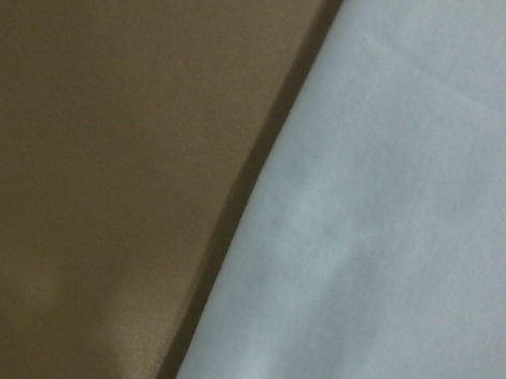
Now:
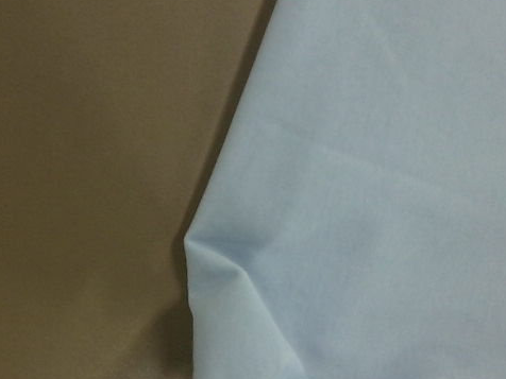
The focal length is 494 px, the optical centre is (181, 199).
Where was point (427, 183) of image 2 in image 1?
out of view
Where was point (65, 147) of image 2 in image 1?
[103, 21]
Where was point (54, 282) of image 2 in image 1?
[73, 191]
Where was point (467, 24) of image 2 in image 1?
out of view
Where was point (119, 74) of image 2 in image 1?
out of view
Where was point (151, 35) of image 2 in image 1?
out of view
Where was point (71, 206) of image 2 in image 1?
[104, 98]
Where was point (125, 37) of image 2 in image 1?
out of view
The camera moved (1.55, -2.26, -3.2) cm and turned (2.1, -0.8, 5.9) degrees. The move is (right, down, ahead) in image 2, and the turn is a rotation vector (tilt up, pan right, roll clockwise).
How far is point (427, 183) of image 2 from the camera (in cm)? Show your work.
Match in image 1: out of view, so can't triangulate
Depth ≈ 18.9 cm
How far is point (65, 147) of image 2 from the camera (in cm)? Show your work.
Match in image 1: (103, 21)
Lens distortion: small
With the camera's turn undone = (103, 21) rotated by (-2.1, 0.8, -5.9) degrees = (94, 50)
Disparity in y = 50 - 147 = -97 px
Pixels from centre = 50 - 199 = -149 px
Depth = (focal length · move down - pixels from centre · move ahead) / disparity = (494 · (-2.26) - (-149) · (-3.2)) / (-97) = (-1116.44 - 476.8) / (-97) = -1593.24 / (-97) = 16.4 cm
